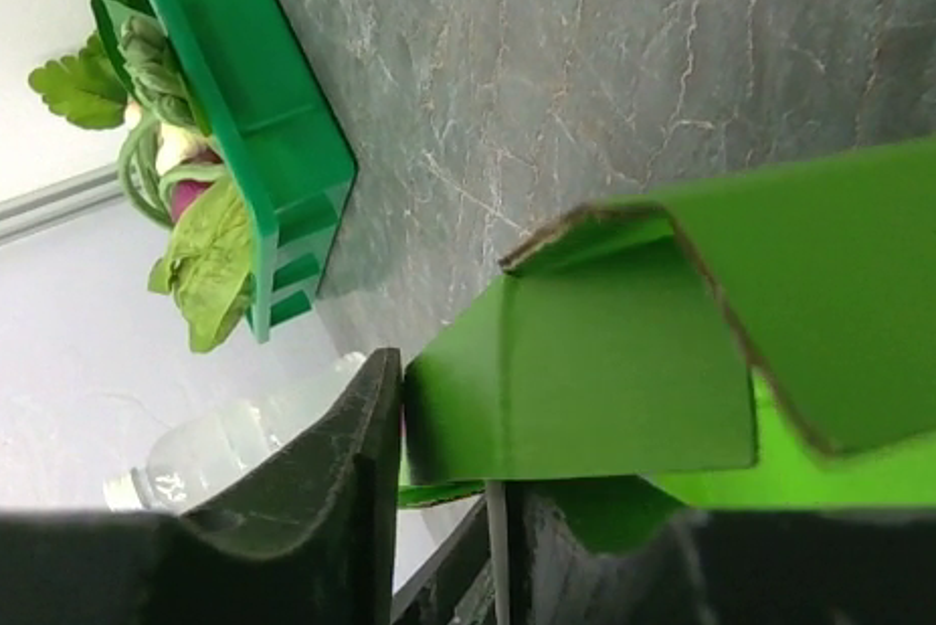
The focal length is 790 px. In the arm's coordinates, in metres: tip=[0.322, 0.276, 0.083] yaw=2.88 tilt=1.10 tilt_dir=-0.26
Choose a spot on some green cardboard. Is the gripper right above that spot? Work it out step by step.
Green cardboard: pixel (906, 294)
Where the gripper would land: (732, 242)
Gap right in the picture ≈ 0.055 m
Gap up in the picture ≈ 0.079 m (measured in the arm's xy plane; from this camera angle, the point appears below the landing spot)
Picture right, in the arm's axes = (cos(yaw), sin(yaw)) = (cos(2.88), sin(2.88)) = (-0.966, 0.259)
Picture up, in the arm's axes = (-sin(yaw), cos(yaw)) = (-0.259, -0.966)
Move = gap right * picture right + gap up * picture up = 0.055 * (-0.966, 0.259) + 0.079 * (-0.259, -0.966) = (-0.074, -0.062) m
New position = tip + move = (0.322, 0.276) + (-0.074, -0.062) = (0.248, 0.214) m
Distance to move = sqrt((-0.074)^2 + (-0.062)^2) = 0.097 m
Lined up (within 0.02 m)? 0.097 >= 0.02, so no
